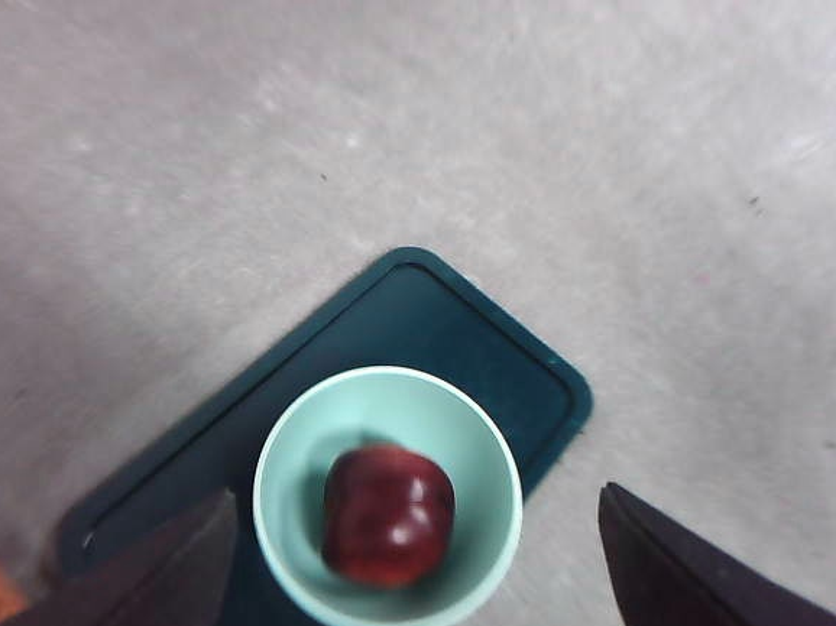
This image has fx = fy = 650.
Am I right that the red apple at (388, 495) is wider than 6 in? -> No
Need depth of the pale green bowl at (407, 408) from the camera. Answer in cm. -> I'd say 34.3 cm.
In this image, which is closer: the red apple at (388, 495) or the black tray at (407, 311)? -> The red apple, I think.
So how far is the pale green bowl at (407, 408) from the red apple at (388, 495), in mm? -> Around 58 mm.
